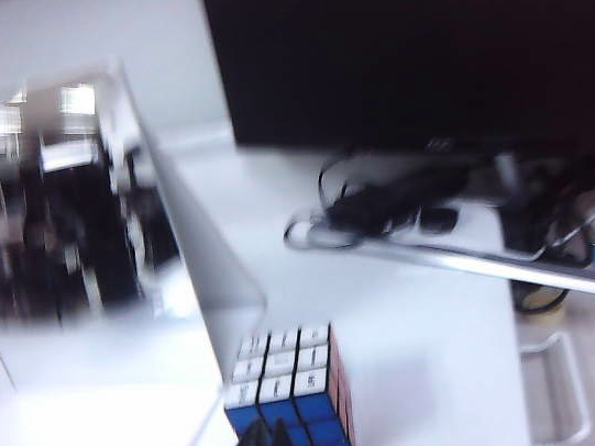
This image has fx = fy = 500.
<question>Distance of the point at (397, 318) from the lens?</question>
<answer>About 14.7in.</answer>
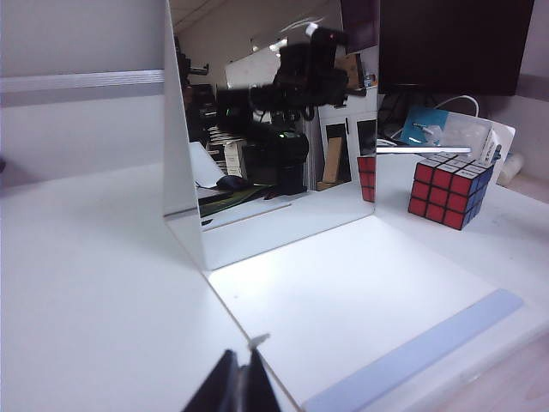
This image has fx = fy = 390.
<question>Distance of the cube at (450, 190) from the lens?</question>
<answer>About 15.1in.</answer>
